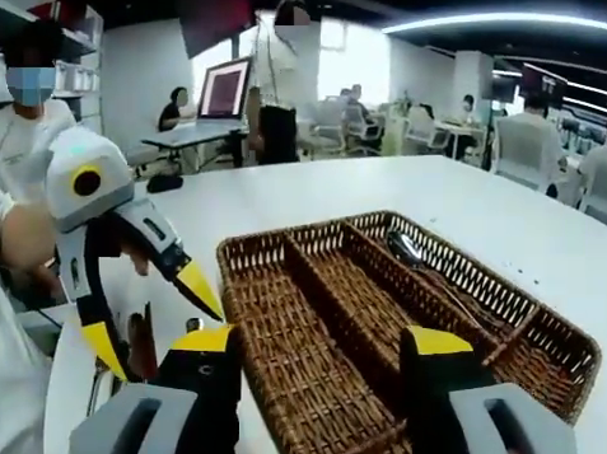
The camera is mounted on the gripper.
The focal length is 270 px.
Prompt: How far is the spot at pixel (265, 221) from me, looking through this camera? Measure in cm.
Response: Around 46.7 cm.

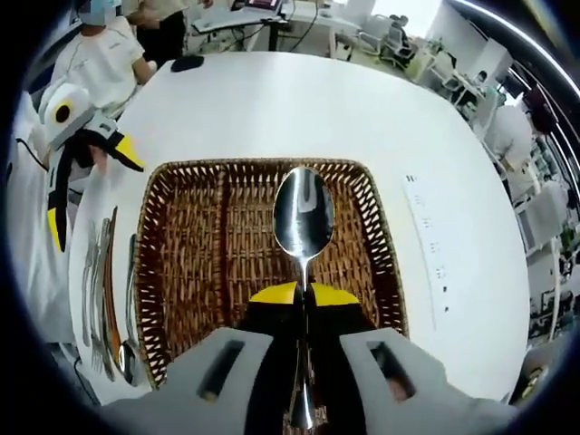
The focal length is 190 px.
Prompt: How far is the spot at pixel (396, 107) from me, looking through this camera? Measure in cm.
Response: Around 45.4 cm.

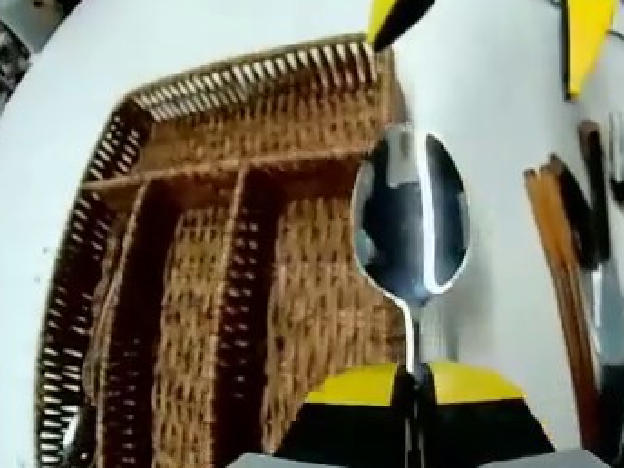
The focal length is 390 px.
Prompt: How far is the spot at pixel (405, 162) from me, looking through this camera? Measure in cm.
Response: Around 13.8 cm.

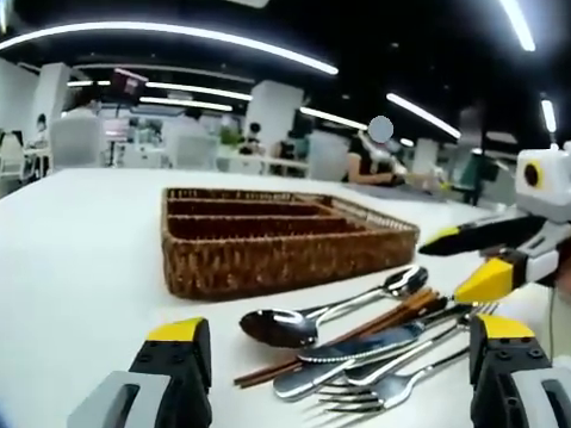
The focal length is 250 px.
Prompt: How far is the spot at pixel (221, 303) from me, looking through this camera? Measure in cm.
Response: Around 19.9 cm.

